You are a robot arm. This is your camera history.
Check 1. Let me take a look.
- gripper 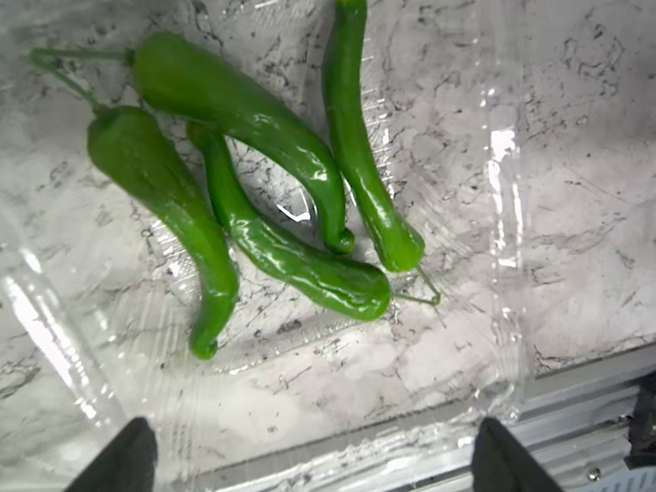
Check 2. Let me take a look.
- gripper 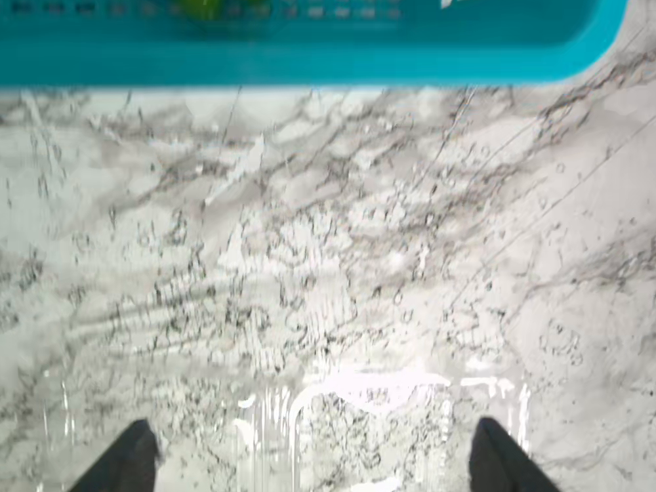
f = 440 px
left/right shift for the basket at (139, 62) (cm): left 5
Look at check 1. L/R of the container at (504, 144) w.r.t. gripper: right
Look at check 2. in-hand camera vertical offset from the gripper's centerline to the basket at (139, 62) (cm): up 6
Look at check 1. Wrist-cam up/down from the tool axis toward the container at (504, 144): up
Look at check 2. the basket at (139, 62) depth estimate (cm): 14
